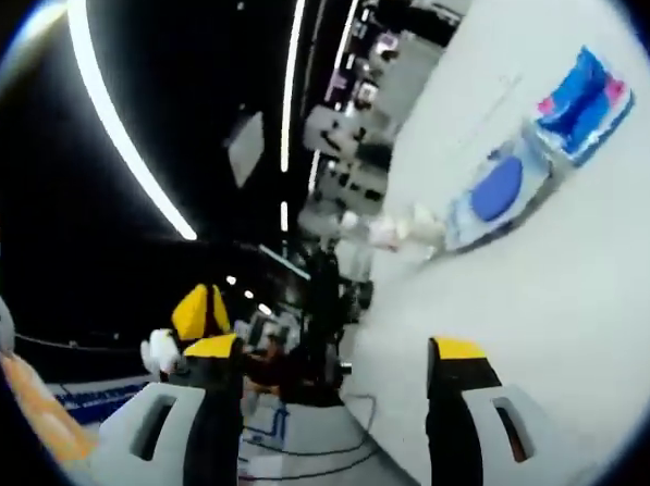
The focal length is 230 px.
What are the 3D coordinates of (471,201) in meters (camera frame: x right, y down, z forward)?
(0.220, -0.061, 0.292)

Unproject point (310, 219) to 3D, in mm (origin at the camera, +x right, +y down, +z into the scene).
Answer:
(-333, -566, 5430)

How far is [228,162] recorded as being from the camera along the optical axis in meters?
3.222

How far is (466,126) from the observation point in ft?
1.207

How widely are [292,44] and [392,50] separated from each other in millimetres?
1833

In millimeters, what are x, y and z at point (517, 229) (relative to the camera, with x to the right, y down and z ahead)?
(221, -13, 196)

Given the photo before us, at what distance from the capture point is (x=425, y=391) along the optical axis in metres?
0.260

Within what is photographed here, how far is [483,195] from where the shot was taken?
10.41 inches

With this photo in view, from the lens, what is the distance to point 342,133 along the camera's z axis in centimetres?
343.3

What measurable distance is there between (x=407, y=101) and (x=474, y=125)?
75.0 centimetres

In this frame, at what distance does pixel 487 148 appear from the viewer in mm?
287

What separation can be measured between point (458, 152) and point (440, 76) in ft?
1.546

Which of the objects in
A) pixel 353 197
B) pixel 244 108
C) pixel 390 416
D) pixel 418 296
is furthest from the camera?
pixel 353 197

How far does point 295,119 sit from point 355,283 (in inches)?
174.37

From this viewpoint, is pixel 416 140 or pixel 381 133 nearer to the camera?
pixel 416 140

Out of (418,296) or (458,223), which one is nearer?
(458,223)

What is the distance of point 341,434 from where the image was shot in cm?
40.2

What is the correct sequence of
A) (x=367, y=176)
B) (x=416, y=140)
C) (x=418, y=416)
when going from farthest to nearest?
(x=367, y=176)
(x=416, y=140)
(x=418, y=416)

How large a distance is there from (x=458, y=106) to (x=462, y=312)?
1.549 feet

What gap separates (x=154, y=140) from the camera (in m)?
1.773

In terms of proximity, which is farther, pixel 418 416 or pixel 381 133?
pixel 381 133

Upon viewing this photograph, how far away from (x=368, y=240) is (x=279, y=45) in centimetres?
385.4

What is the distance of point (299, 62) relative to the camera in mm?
3438
